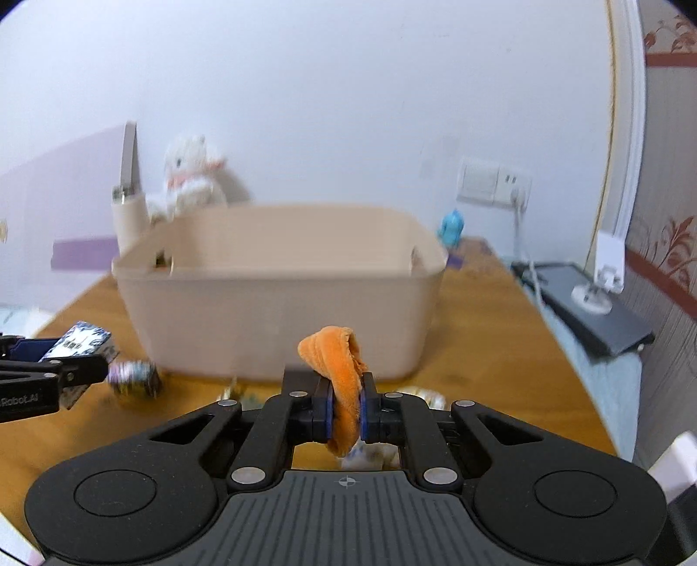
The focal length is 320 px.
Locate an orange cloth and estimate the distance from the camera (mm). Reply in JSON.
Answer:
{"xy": [342, 375], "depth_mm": 118}

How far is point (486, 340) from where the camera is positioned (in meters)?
0.356

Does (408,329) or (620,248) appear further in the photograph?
(620,248)

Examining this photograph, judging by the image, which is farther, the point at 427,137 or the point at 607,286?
the point at 427,137

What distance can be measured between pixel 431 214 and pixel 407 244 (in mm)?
350

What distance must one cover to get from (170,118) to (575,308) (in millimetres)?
962

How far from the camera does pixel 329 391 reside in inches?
4.39

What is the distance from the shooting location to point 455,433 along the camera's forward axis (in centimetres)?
8.4

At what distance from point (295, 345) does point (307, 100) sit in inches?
21.92

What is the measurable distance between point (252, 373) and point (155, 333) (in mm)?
94

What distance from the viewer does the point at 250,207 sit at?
384 mm

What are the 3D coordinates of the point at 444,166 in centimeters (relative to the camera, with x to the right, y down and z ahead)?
(20.7, -29.2, 61.8)

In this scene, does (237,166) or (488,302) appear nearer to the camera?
(488,302)

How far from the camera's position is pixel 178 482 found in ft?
0.165

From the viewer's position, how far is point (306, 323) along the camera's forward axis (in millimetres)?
239

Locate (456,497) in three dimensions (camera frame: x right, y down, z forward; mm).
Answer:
(20, 35, 50)

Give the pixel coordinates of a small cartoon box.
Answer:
[81,340]

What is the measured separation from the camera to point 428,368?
313 mm

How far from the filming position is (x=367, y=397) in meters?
0.103
